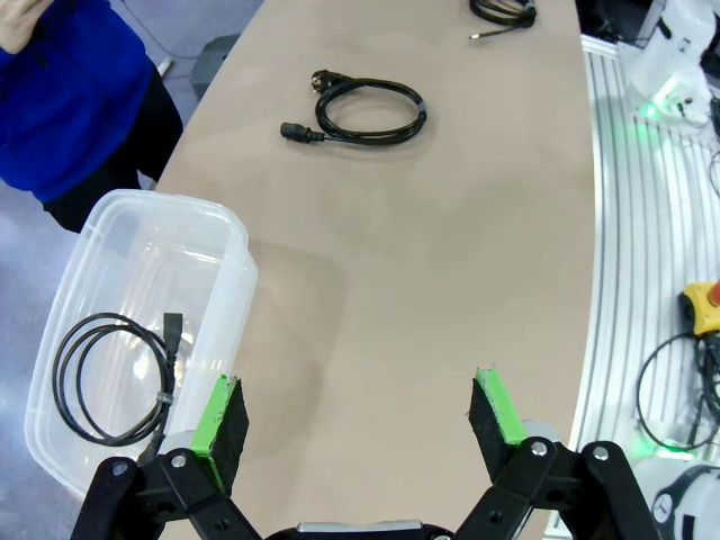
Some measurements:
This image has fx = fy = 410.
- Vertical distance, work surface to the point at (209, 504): 34.9 centimetres
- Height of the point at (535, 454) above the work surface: 33.0 centimetres
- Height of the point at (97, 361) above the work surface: 3.0 centimetres
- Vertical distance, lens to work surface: 43.5 centimetres
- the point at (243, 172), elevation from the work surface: 0.0 centimetres
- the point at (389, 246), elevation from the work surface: 0.0 centimetres
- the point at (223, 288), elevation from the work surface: 10.9 centimetres
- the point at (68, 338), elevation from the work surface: 8.8 centimetres
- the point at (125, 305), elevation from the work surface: 1.7 centimetres
